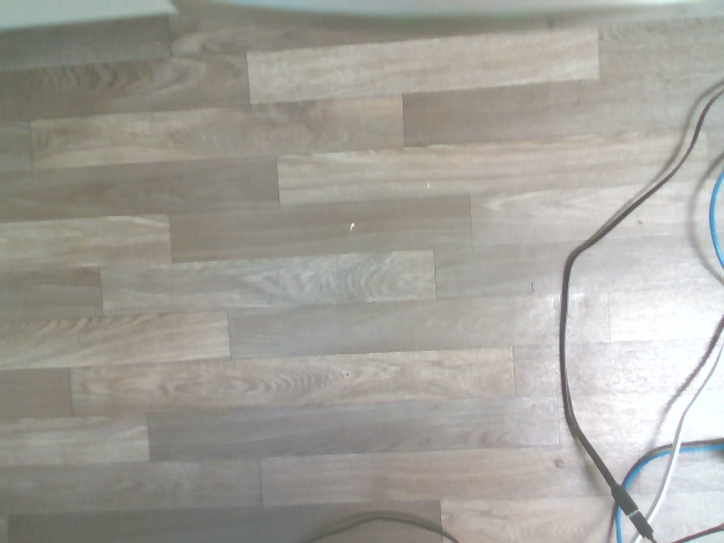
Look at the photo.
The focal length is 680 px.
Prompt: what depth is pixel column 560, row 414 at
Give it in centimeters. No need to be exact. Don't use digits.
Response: Eighty-seven centimetres

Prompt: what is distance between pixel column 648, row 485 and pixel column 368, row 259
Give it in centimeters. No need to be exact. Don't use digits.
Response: Forty-five centimetres

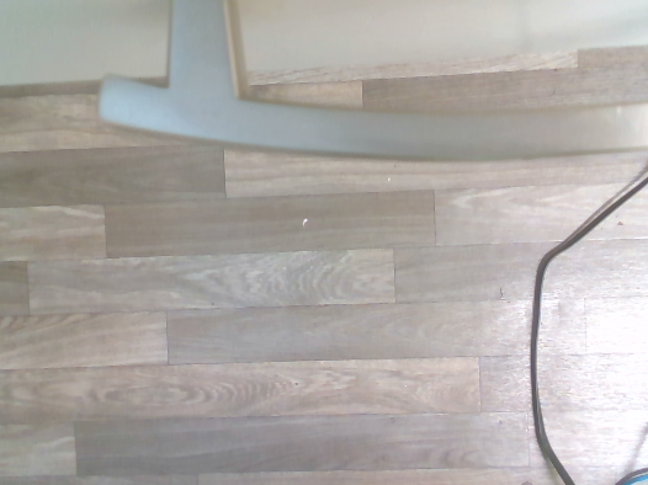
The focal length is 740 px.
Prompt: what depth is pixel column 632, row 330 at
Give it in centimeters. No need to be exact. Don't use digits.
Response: Eighty-five centimetres

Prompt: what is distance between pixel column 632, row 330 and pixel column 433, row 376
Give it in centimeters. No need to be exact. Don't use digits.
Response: Twenty-three centimetres

